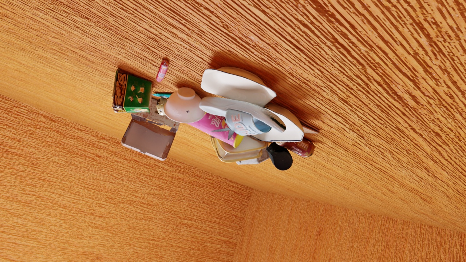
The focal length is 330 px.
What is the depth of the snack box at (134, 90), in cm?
100.2
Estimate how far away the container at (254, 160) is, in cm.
127.7
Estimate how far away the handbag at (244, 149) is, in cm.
107.4
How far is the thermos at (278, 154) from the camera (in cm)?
112.5
